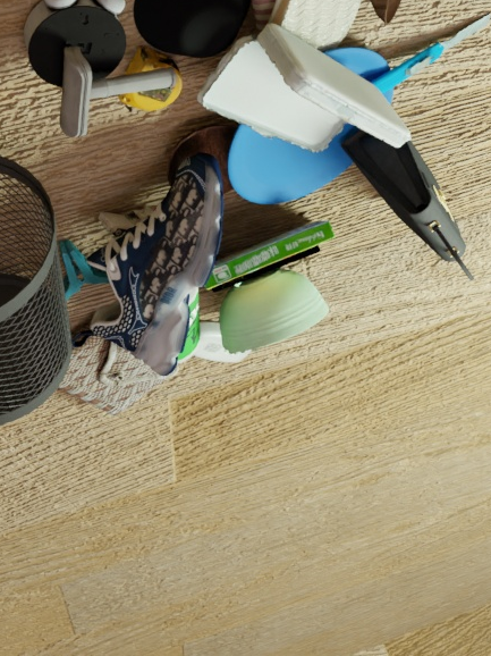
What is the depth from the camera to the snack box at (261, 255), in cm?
129.6
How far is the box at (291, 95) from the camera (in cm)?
107.0
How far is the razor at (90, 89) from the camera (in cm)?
101.5
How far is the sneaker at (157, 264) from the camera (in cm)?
117.7
